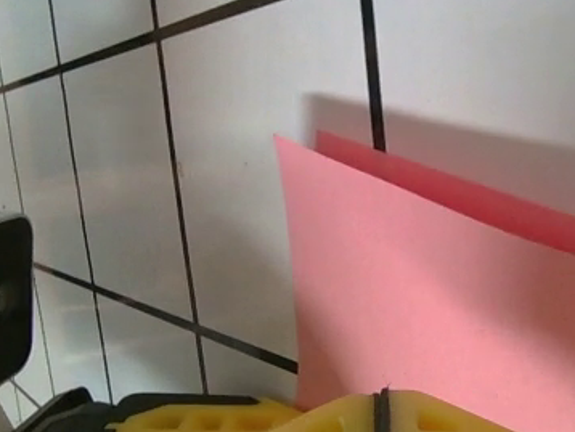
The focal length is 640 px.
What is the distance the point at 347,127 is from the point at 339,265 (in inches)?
1.35

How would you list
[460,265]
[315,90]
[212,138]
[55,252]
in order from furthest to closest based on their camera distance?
[55,252]
[212,138]
[315,90]
[460,265]

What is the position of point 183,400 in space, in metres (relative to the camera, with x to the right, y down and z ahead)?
(-0.029, 0.052, 0.187)

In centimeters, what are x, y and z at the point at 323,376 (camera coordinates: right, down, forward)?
(1.0, 4.2, 17.0)

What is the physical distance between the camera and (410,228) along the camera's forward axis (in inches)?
5.26

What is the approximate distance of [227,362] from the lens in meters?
0.21

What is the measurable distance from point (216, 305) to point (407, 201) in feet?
0.32

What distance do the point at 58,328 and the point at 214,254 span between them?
0.20 metres

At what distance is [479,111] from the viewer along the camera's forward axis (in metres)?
0.11

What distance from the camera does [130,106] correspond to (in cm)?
23.8

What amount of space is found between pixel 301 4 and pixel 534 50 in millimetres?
65

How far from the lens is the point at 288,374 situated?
7.26 inches

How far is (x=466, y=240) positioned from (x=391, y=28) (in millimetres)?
46

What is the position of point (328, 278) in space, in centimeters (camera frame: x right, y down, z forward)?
(1.1, 1.6, 16.0)

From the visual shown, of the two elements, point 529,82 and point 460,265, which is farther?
point 460,265

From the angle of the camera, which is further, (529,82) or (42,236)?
(42,236)

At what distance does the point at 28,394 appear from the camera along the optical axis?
18.03 inches

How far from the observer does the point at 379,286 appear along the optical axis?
14.5cm

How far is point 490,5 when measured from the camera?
10.7 centimetres

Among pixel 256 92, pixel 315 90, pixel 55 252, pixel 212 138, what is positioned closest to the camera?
pixel 315 90

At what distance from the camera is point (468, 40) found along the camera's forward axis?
4.43 inches

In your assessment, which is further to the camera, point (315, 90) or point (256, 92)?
point (256, 92)

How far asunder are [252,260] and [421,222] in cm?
7.0
